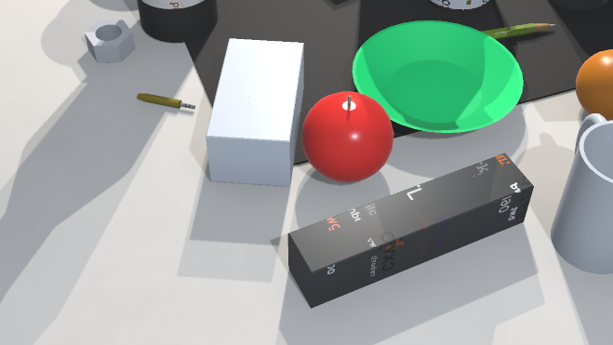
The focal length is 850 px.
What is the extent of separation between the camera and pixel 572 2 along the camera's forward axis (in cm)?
85.0

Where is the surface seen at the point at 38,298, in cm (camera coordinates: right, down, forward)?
(-19.3, 9.1, 62.5)

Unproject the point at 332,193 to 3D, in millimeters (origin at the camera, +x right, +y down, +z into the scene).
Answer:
(21, 17, 692)

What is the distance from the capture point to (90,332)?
1.986 ft

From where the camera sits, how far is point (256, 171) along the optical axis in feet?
2.24

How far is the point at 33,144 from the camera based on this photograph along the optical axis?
2.393 feet

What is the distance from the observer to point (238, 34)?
82.7 centimetres

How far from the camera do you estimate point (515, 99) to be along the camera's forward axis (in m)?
0.73

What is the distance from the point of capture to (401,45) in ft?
2.61

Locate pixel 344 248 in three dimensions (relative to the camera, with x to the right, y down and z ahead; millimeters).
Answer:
(27, 53, 599)

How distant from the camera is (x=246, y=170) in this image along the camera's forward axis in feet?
2.25

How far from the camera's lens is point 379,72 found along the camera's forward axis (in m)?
0.78
